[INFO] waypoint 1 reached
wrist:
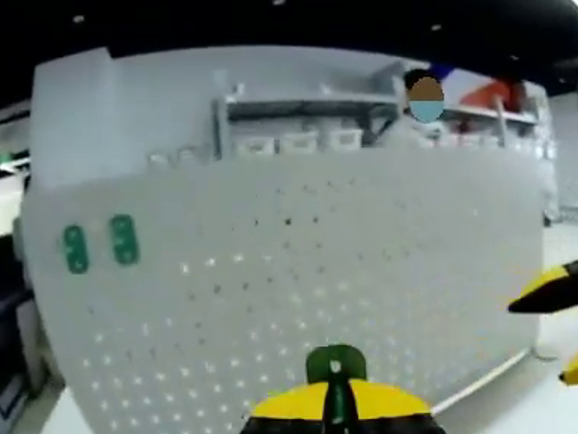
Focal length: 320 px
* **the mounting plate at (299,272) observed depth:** 307 millimeters.
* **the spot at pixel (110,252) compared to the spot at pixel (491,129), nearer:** The spot at pixel (110,252).
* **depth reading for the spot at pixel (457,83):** 3402 millimeters.
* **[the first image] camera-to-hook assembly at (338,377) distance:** 114 millimeters.
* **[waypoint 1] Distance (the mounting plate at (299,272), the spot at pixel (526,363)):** 453 millimeters.
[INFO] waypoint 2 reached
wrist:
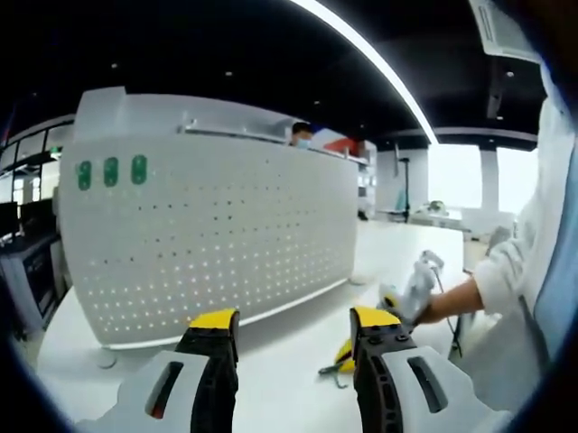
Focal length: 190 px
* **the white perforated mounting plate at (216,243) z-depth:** 312 millimeters.
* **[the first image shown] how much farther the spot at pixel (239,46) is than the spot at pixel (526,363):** 2271 millimeters.
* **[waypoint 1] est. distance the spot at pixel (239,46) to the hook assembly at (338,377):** 3085 millimeters.
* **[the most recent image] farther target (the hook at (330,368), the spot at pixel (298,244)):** The spot at pixel (298,244).
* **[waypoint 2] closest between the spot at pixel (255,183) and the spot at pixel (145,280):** The spot at pixel (145,280).
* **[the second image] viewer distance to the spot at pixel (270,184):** 366 millimeters.
